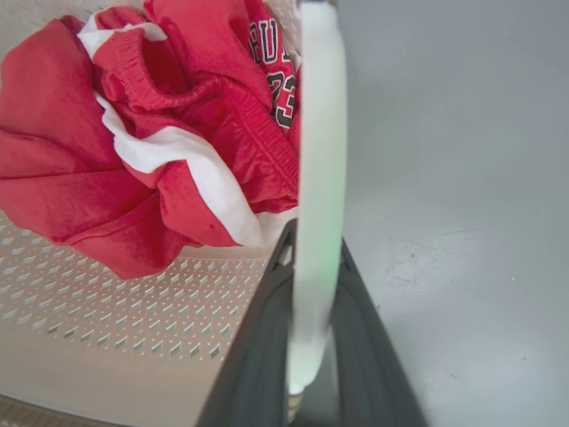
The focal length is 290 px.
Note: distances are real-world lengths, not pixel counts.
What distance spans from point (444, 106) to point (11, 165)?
314mm

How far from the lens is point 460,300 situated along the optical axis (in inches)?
11.63

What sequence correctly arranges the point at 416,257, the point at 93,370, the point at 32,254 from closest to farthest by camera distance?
the point at 93,370 < the point at 32,254 < the point at 416,257

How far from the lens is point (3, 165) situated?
0.598 ft

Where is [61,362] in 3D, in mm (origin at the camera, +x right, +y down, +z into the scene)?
(-129, 87, 175)

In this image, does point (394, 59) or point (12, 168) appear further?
point (394, 59)

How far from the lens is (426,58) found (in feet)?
0.757

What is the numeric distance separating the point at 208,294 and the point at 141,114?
130 mm

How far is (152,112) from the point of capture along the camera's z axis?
0.188 m

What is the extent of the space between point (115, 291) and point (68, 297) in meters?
0.032

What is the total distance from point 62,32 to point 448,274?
1.214ft

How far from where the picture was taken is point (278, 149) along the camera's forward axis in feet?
0.663

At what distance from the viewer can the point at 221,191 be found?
18.6 centimetres

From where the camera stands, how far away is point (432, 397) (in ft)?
1.130

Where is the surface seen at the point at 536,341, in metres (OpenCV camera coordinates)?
(0.268, 0.137, 0.290)

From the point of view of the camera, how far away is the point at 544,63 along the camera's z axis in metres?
0.210

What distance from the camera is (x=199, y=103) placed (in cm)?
20.0

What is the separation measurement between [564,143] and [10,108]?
407mm

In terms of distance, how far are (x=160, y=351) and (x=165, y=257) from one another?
65mm

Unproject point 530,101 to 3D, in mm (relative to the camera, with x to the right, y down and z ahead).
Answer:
(201, -92, 222)

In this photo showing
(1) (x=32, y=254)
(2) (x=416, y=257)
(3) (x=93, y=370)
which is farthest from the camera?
(2) (x=416, y=257)

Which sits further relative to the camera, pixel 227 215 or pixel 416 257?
pixel 416 257

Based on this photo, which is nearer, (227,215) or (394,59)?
(227,215)
